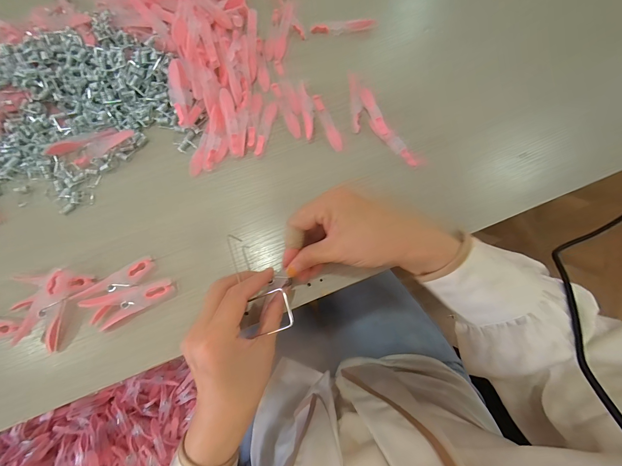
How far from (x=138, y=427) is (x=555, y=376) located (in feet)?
2.428

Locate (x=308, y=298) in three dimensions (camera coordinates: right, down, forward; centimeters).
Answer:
(-0.2, 6.7, 28.1)

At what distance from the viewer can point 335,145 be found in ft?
1.054

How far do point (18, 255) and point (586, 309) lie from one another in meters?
0.545

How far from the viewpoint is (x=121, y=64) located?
0.330 meters

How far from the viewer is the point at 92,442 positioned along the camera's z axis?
0.573 metres

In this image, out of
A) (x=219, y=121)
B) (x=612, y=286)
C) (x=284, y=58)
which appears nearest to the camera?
(x=219, y=121)

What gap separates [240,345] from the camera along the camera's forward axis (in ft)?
0.715

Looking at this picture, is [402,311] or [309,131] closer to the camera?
[309,131]

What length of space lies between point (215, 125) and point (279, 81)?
0.337ft

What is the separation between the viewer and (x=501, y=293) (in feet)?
0.768

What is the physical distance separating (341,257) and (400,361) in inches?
10.19

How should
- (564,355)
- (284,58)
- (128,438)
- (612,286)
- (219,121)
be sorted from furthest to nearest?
(612,286), (128,438), (284,58), (219,121), (564,355)

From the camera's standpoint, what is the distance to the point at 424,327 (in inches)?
16.90

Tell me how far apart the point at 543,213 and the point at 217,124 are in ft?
4.038

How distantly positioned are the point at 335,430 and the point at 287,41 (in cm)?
44.1

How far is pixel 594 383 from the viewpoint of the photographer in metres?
0.188

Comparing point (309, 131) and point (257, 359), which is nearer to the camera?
point (257, 359)

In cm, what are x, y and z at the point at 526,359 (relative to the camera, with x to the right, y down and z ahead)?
(18.7, 11.0, 23.9)

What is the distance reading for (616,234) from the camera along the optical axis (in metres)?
1.039

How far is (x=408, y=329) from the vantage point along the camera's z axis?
42.7 centimetres

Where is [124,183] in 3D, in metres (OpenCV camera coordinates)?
(-0.217, -0.058, 0.321)

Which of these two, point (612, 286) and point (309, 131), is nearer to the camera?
point (309, 131)
